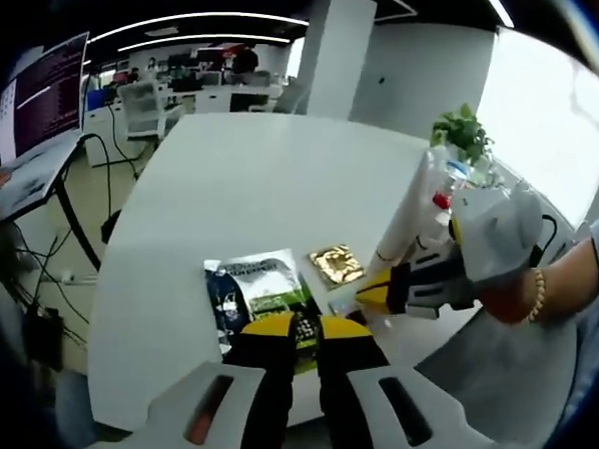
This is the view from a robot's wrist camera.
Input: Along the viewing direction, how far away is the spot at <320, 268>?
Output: about 27.7 cm
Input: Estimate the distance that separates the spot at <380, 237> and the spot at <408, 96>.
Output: about 316.9 cm
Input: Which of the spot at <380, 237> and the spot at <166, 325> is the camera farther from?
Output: the spot at <380, 237>
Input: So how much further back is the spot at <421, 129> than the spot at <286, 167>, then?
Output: about 190.1 cm
